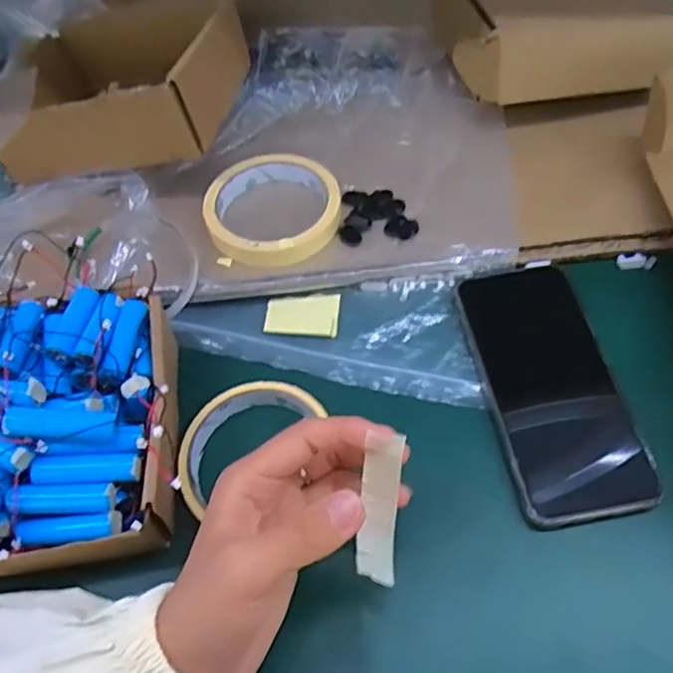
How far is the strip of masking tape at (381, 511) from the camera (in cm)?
26.6
